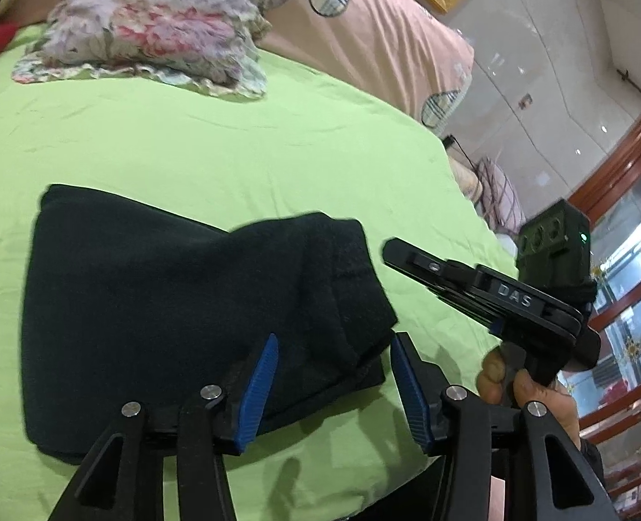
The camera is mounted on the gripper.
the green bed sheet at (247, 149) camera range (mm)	338
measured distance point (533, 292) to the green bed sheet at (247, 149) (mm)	340
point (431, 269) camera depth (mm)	172
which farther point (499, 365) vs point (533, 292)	point (499, 365)
